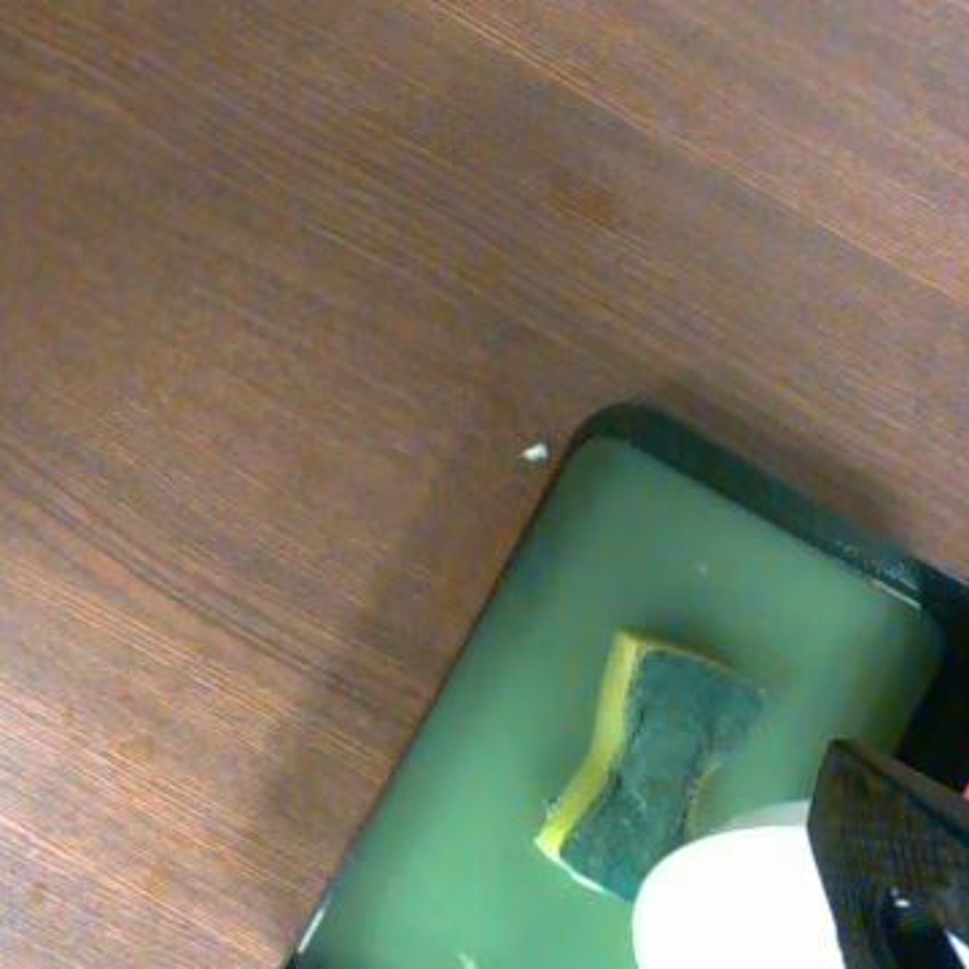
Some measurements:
By how much, and which way, is the sponge off to the side of the gripper, in centimeters?
Answer:
right by 10.8 cm
How far forward is the sponge, measured from the fingertips along where the gripper points, in centimeters?
Answer:
approx. 18.7 cm
